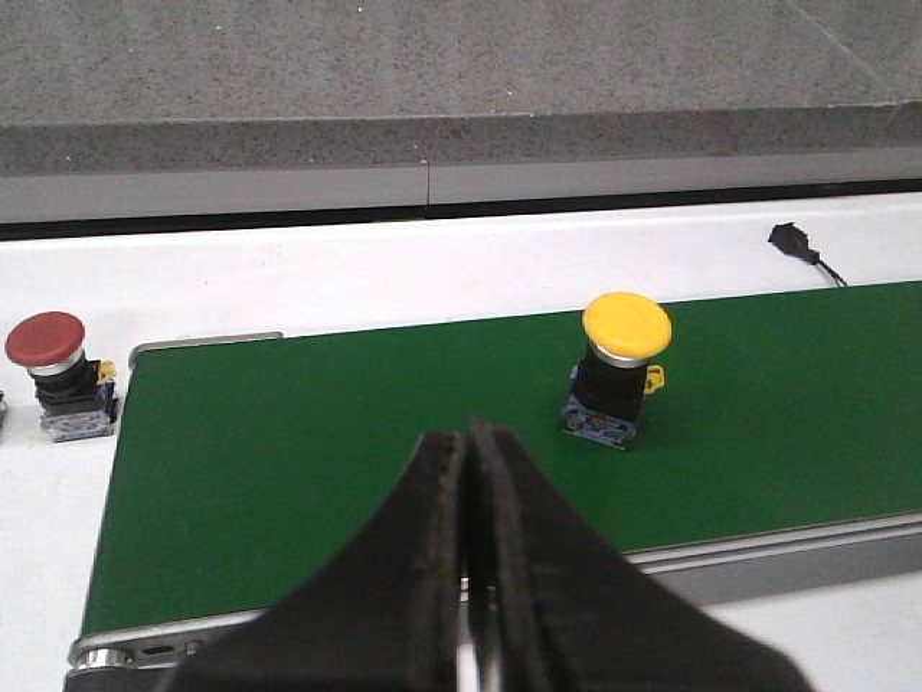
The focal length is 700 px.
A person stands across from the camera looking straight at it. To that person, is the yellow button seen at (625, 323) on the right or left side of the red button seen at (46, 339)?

Left.

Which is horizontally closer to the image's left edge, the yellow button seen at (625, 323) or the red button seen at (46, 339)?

The red button.

